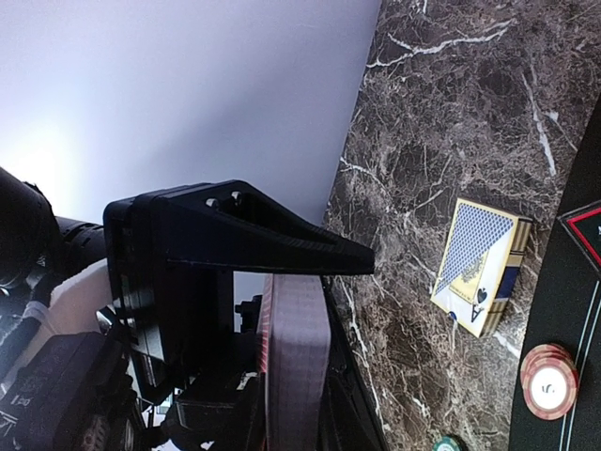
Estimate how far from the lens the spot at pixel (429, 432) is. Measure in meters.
About 0.242 m

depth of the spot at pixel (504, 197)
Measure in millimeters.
About 206 mm

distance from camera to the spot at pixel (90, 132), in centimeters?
About 47.3 cm

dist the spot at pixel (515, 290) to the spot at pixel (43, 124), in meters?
About 0.700 m

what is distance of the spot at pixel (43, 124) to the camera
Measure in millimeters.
About 444 mm

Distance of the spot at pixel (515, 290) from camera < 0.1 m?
No

